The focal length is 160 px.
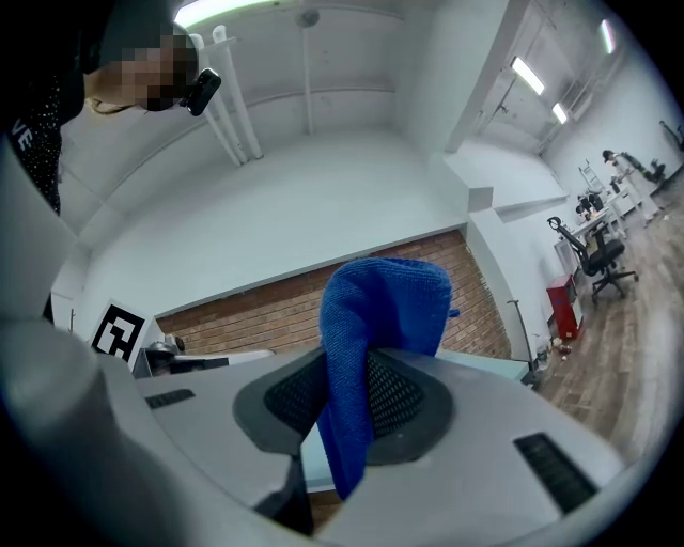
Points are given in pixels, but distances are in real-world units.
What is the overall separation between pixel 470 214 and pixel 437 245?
0.439 metres

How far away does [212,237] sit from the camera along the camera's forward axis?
1.095 meters

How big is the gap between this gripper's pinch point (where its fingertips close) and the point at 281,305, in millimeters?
1087

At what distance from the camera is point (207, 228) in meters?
1.124

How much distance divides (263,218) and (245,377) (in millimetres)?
1329

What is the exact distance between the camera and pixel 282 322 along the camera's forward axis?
1.044 m

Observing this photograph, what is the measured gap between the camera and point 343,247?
1096mm

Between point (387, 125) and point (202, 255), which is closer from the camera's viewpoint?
point (202, 255)

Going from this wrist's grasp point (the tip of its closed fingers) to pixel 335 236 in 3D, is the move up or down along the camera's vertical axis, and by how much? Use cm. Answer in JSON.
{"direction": "up", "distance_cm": 27.9}

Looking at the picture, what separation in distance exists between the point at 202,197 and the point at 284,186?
0.916 m

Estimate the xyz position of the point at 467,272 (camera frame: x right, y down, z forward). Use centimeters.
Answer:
(108.1, 3.9, 121.1)

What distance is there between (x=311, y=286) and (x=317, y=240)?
0.329 meters

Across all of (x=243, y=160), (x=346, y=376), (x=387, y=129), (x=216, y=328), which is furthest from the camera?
(x=387, y=129)

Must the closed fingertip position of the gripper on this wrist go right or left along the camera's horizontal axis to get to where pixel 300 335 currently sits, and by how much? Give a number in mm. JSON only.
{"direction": "left", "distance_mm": 283}

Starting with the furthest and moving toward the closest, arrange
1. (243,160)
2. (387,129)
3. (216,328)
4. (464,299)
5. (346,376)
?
1. (387,129)
2. (243,160)
3. (464,299)
4. (216,328)
5. (346,376)

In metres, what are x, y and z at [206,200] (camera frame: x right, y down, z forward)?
(-1.345, -0.670, 1.231)

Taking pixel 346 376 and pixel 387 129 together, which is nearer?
pixel 346 376

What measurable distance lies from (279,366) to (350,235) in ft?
3.605

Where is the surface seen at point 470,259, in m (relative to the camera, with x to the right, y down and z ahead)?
(1.165, -0.087, 1.260)

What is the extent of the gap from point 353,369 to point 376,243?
3.536 ft

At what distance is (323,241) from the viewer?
43.53 inches

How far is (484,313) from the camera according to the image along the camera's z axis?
1.091 meters

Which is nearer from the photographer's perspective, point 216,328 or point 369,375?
point 369,375

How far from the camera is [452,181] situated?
120.6 cm

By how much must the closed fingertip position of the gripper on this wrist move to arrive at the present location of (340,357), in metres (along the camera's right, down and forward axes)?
(0.005, 0.001, -0.016)

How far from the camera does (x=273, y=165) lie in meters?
1.393

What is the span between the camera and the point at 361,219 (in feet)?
3.875
